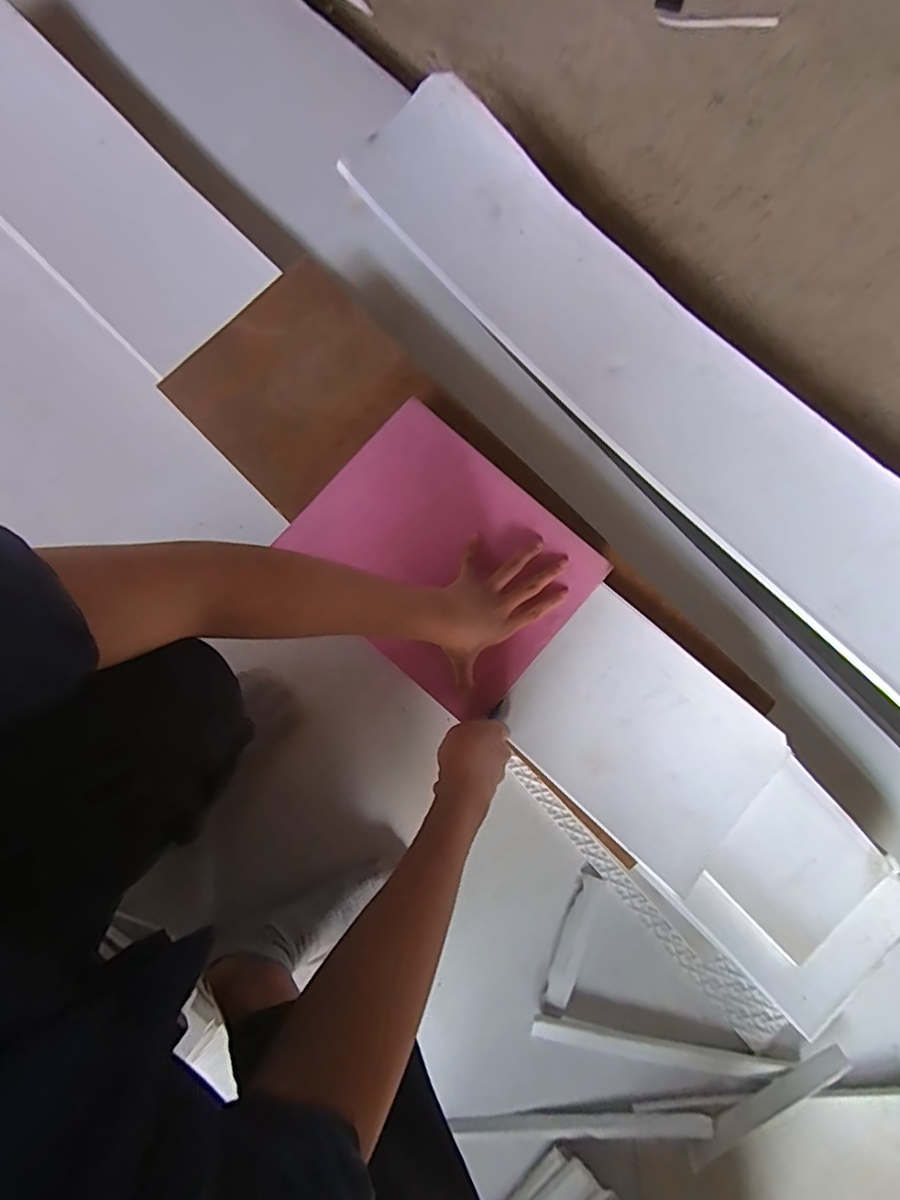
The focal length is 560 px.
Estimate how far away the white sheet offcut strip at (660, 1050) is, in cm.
53.6
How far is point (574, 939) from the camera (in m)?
0.555
